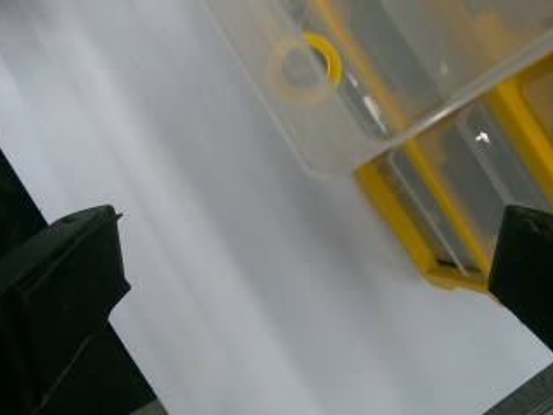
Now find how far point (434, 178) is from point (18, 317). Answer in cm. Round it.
26 cm
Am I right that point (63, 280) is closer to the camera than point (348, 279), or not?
yes
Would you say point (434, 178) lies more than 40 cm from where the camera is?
no
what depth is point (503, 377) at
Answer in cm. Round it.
38 cm
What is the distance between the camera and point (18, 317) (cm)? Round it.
6 cm
